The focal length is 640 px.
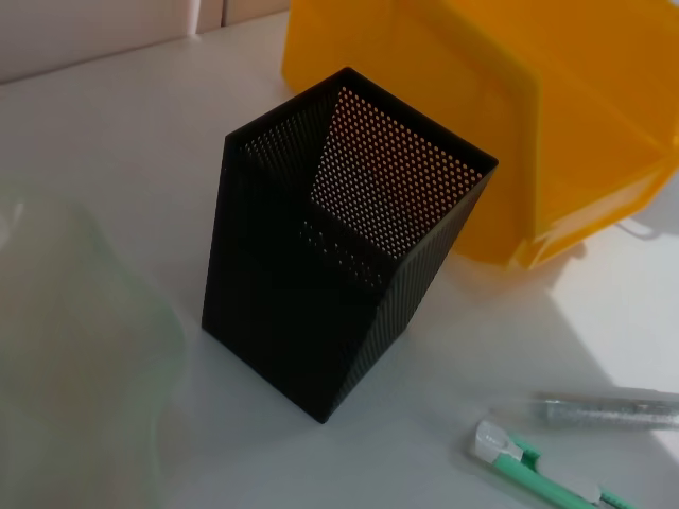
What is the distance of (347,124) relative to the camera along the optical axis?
0.870 ft

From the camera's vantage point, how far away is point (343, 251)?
0.205 metres

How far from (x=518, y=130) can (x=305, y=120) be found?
93mm

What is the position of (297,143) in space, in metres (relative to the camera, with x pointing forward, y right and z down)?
(0.253, -0.014, -0.045)

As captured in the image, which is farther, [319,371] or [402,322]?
[402,322]

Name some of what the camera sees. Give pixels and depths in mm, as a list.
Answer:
- pen holder (340, 245): 204 mm
- trash can (509, 106): 274 mm
- glue (606, 408): 298 mm

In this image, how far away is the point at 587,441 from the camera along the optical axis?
29.5cm

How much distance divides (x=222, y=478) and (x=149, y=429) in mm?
35

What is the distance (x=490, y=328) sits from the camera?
327 mm

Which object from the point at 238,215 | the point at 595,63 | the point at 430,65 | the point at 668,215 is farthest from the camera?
the point at 668,215

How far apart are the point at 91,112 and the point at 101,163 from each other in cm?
4.2

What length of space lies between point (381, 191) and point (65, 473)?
0.536ft

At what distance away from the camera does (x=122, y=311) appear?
286mm

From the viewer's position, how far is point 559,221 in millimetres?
293

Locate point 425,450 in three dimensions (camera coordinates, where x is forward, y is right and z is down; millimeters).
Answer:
(276, 40, 82)

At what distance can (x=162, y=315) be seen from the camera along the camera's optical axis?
0.951ft

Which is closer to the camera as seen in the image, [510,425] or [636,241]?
[510,425]

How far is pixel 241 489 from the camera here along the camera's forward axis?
249mm
